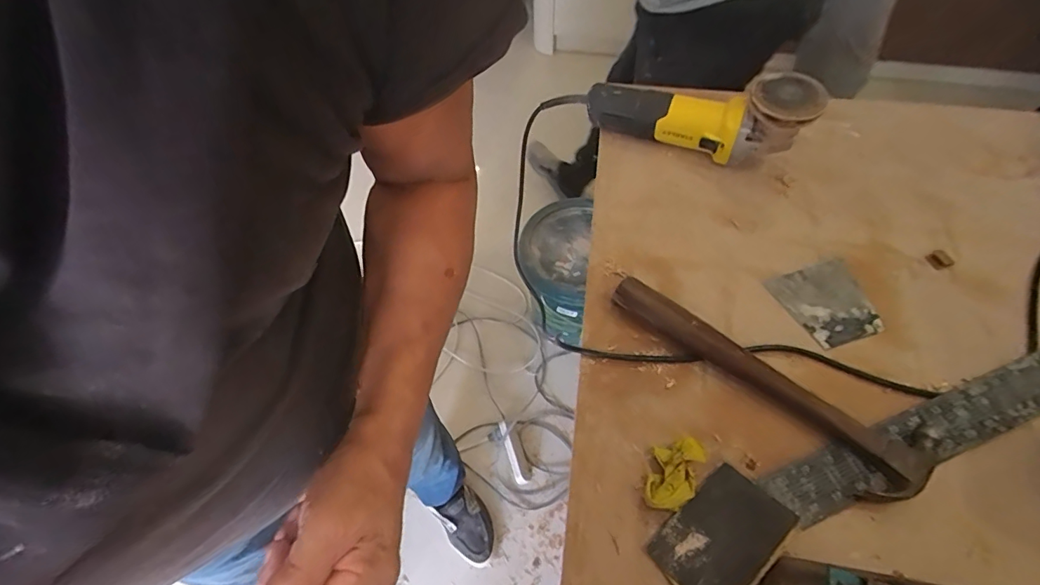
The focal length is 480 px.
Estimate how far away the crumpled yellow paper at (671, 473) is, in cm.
43.7
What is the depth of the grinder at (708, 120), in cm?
64.3
